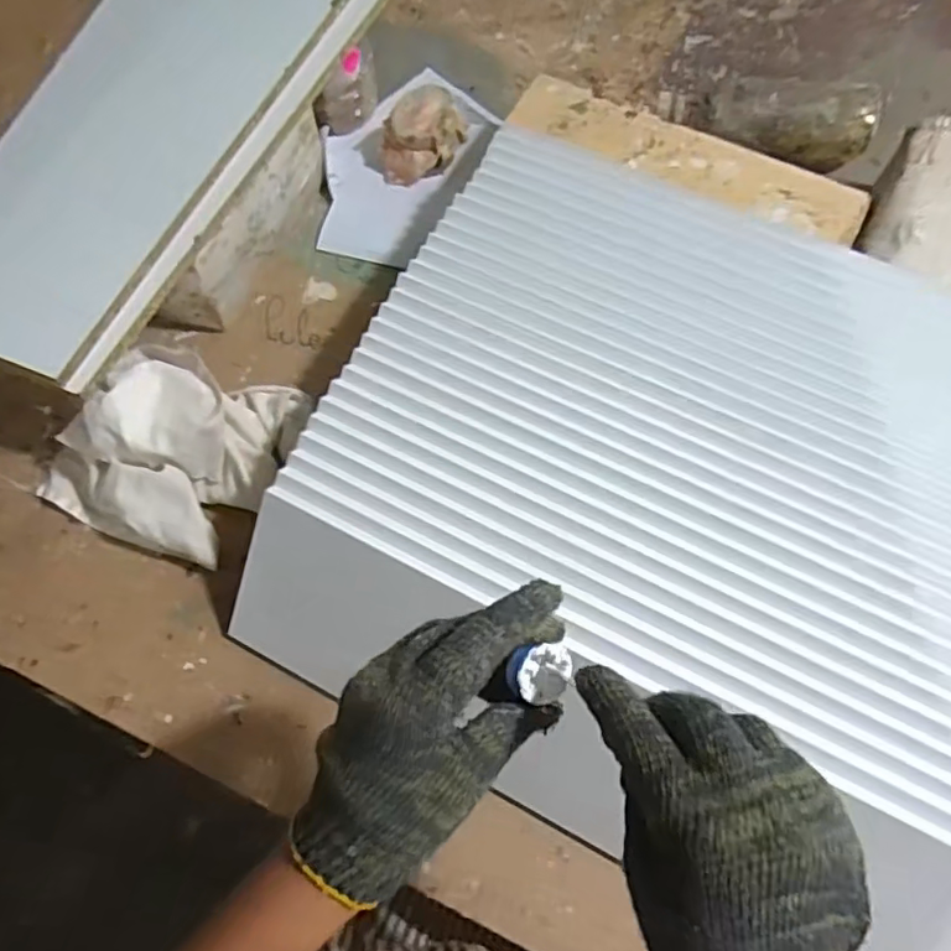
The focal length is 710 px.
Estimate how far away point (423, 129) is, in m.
0.709
